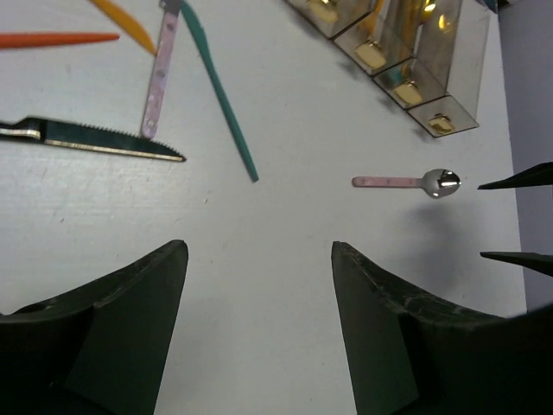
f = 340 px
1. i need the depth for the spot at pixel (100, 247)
Roughly 260 millimeters
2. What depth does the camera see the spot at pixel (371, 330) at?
Roughly 92 millimeters
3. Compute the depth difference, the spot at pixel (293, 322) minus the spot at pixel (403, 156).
Roughly -127 millimeters
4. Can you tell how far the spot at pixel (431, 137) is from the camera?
Roughly 525 millimeters
